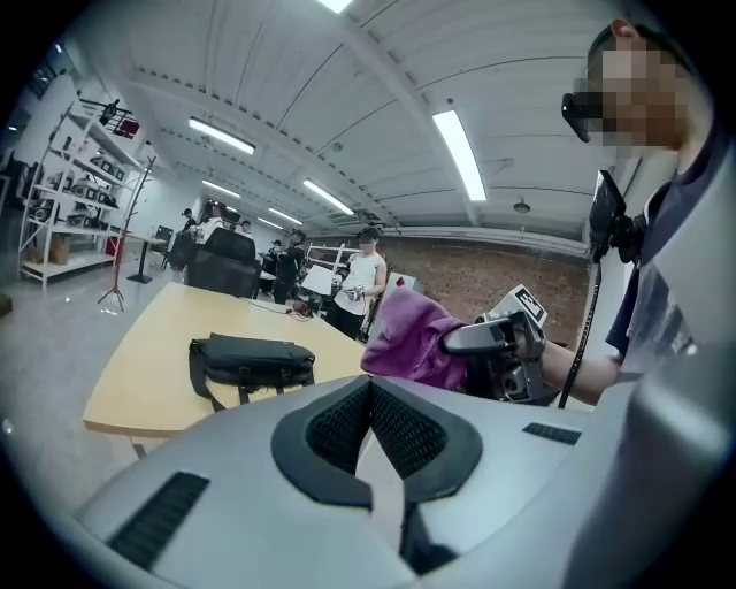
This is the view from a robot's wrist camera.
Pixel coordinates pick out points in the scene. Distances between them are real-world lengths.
* **est. distance point 286,337 to point 263,229:** 5.85 m
* **est. distance point 244,169 to point 521,254:** 5.96 m
* **est. distance point 337,211 to point 316,267:** 3.87 m
* **point 263,229 z distance from camera:** 5.10 m
* **distance camera to point 316,267:** 1.22 m
